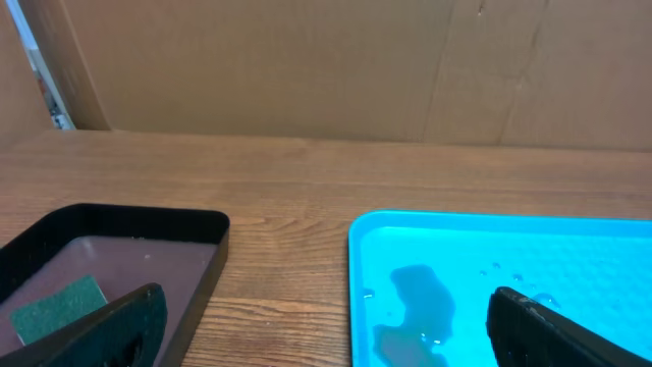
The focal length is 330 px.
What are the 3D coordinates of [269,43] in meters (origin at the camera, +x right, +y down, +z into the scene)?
(-0.096, -0.233, 0.545)

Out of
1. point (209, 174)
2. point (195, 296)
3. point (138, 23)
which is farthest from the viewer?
point (138, 23)

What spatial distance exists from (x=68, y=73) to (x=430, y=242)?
0.686 metres

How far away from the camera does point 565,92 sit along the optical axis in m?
0.557

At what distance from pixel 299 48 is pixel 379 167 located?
237mm

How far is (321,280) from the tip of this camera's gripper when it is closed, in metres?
0.231

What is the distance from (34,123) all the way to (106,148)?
18.9 centimetres

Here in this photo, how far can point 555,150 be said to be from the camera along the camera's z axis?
1.992 ft

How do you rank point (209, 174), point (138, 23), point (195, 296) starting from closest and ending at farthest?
point (195, 296) < point (209, 174) < point (138, 23)

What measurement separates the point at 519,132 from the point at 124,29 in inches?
28.01

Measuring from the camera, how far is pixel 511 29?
0.510 m

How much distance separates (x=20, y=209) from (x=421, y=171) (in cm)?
53.8

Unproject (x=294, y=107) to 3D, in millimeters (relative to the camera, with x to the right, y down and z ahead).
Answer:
(-59, -140, 601)

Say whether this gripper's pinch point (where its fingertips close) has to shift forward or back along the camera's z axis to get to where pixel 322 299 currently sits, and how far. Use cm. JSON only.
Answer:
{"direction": "forward", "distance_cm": 20.5}

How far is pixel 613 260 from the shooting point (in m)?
0.353

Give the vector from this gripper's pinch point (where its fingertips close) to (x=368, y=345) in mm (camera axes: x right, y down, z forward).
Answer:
(33, 92, 164)

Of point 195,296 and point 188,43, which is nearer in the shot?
point 195,296

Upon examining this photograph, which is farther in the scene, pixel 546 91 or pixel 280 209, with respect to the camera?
pixel 546 91

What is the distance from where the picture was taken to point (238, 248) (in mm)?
355

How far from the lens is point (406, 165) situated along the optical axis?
0.537m

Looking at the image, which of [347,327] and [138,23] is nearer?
[347,327]

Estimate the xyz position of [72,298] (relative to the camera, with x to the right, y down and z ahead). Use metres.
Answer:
(-0.197, 0.088, 0.253)

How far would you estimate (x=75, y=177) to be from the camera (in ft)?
1.544

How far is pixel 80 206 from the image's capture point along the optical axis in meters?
0.338

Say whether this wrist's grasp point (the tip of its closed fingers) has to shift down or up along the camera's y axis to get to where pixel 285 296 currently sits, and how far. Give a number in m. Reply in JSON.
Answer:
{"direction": "down", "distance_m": 0.068}

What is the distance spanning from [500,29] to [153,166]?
22.82 inches

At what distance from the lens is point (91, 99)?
623 mm
